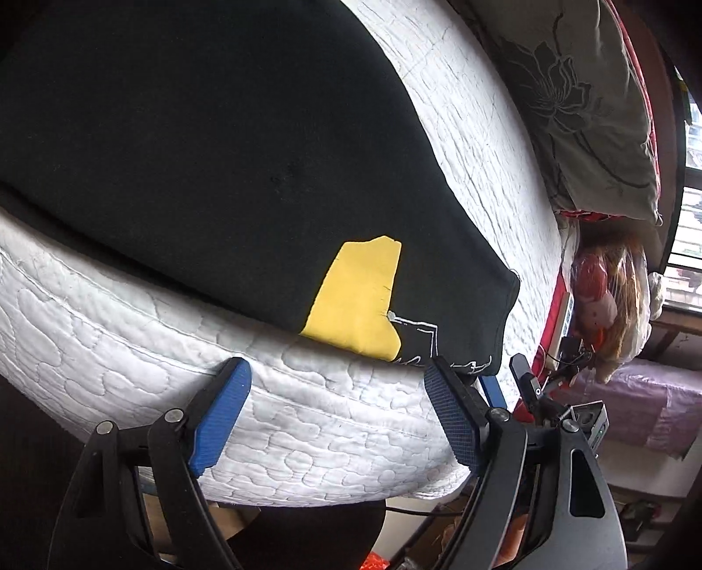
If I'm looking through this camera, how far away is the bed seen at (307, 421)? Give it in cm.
roughly 13.8 centimetres

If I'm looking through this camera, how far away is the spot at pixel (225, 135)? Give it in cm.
roughly 7.8 centimetres

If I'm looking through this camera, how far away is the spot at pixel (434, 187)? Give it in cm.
roughly 14.0 centimetres

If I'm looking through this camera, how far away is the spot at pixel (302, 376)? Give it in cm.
roughly 12.8 centimetres

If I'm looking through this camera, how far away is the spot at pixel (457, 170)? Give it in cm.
roughly 16.9 centimetres

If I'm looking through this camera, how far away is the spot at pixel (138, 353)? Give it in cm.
roughly 8.2 centimetres

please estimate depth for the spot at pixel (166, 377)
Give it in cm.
roughly 9.1 centimetres

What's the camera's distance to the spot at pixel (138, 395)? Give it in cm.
roughly 8.5 centimetres

